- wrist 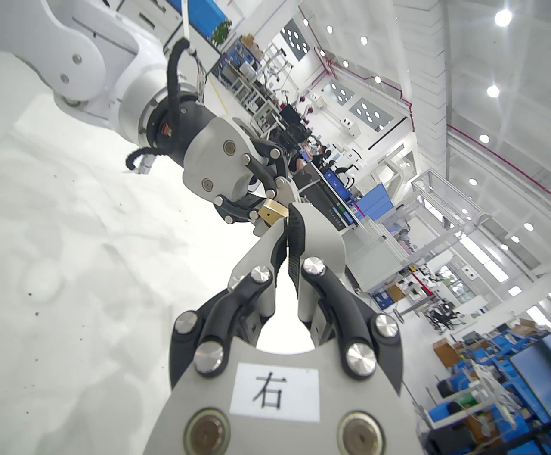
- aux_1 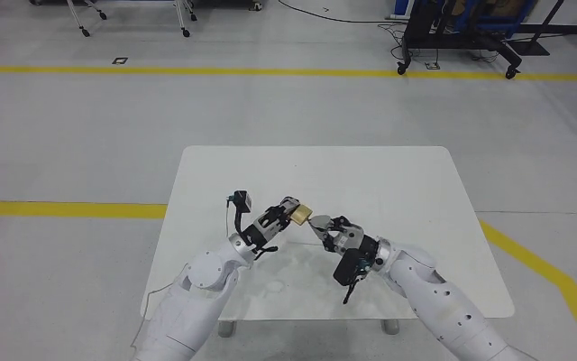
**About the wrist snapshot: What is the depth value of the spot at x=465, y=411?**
190 cm

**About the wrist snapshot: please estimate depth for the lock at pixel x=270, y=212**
16 cm

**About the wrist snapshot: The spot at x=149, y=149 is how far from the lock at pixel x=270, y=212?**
12 cm

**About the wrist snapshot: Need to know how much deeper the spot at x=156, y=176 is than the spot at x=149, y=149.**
23 cm

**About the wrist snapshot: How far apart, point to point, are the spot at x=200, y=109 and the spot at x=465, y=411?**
344 cm

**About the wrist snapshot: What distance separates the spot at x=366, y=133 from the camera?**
638 cm

